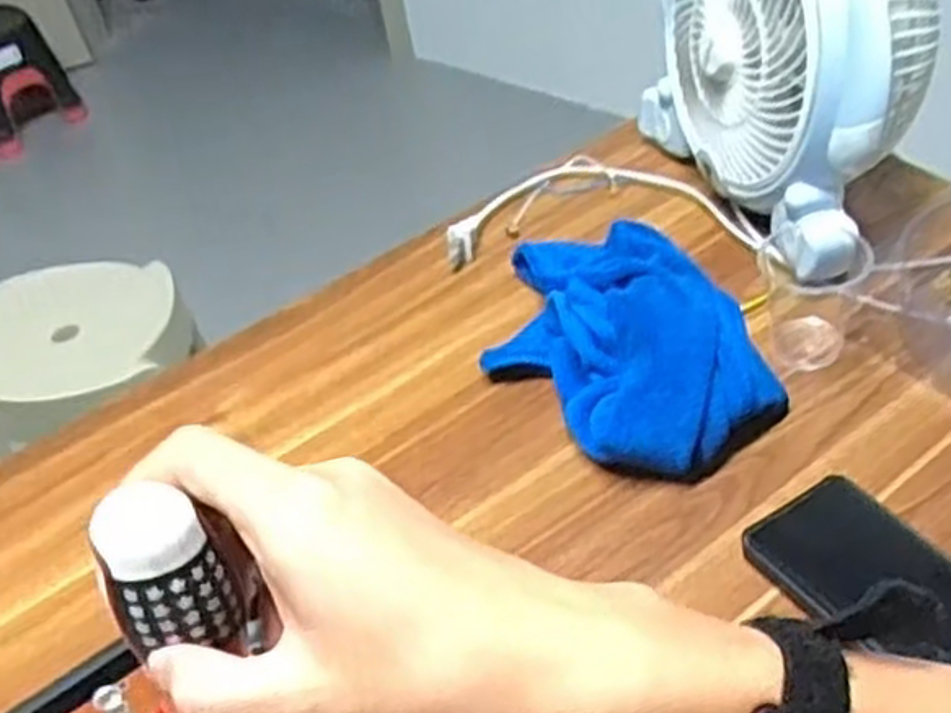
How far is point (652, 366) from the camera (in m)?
0.648
